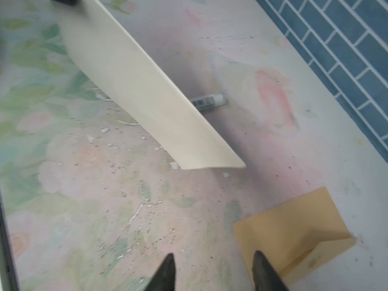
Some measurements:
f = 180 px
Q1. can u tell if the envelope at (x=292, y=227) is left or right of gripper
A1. That's right.

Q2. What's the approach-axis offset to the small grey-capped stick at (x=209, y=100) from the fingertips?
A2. 30.8 centimetres from the fingertips.

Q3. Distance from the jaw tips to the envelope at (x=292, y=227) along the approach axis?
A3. About 17.4 centimetres.

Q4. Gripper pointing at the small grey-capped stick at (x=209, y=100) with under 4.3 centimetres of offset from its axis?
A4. yes

